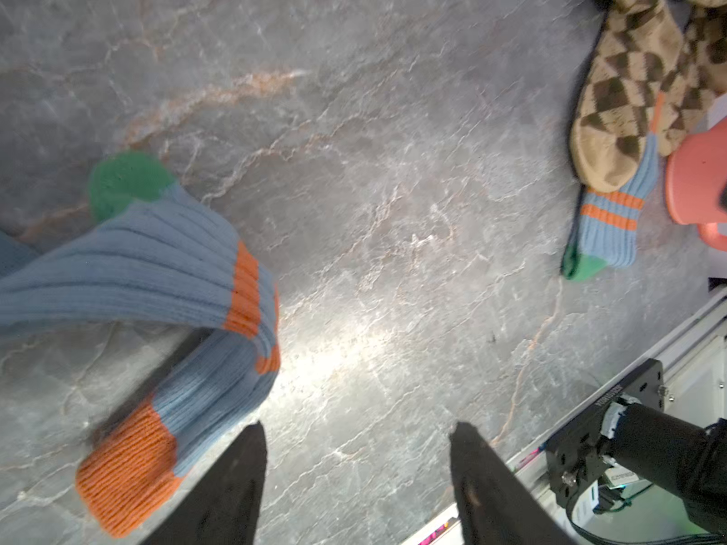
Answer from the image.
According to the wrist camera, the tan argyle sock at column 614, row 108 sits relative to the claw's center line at 0.085 metres up.
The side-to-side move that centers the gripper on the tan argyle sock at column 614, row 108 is 0.225 metres right.
